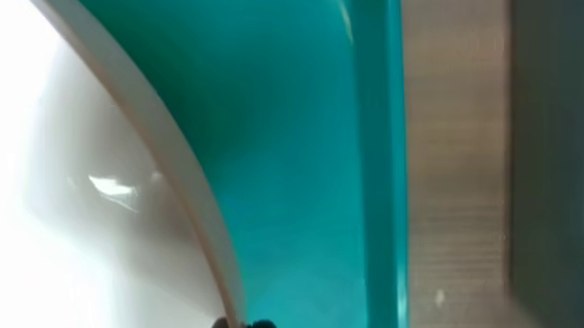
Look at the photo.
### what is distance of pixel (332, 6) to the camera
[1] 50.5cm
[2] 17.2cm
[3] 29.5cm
2

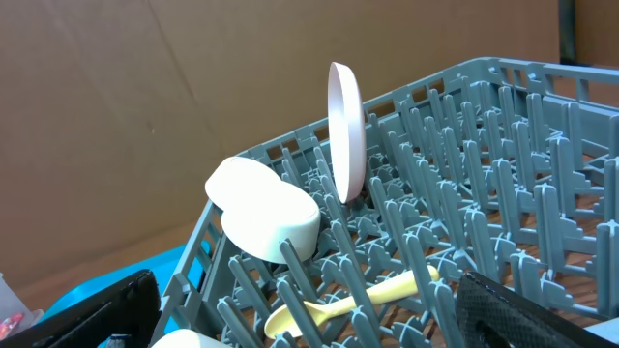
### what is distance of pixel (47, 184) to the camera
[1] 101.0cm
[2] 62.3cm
2

